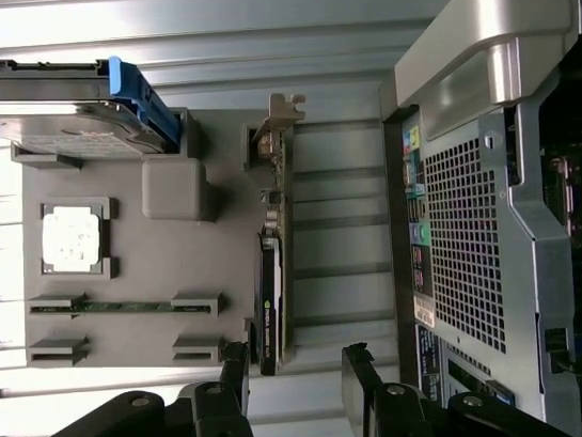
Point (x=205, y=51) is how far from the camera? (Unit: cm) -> about 34.6cm
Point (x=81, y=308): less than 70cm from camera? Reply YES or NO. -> YES
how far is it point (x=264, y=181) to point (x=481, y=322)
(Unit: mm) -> about 186mm
